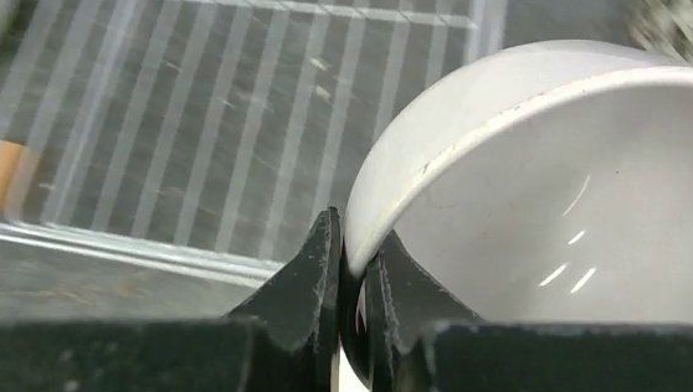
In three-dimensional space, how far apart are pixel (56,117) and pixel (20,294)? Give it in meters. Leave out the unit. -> 0.139
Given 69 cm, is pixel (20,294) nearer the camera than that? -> Yep.
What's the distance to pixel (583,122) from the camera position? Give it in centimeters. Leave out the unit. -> 14.4
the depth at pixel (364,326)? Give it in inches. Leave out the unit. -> 2.9
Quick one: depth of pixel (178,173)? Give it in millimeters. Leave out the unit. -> 402
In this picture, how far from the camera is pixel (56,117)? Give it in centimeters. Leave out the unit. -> 43.1
